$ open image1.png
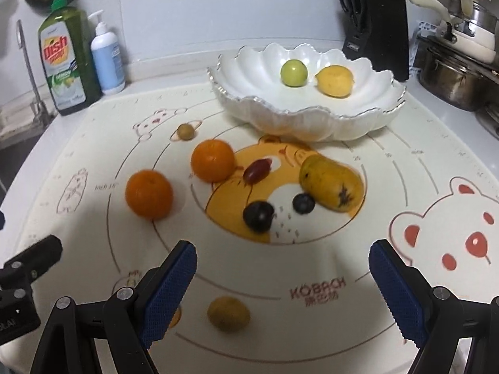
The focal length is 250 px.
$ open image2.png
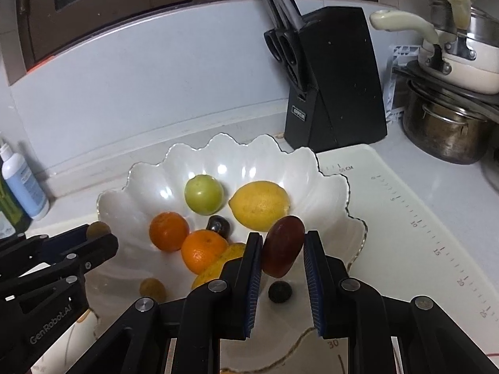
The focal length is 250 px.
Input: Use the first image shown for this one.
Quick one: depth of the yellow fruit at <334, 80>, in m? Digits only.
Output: 0.363
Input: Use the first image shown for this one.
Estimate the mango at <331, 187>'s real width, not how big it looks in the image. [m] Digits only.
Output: 0.043
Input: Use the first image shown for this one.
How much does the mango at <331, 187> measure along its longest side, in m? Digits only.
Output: 0.065
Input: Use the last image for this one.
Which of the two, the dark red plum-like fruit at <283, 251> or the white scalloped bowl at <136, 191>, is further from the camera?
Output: white scalloped bowl
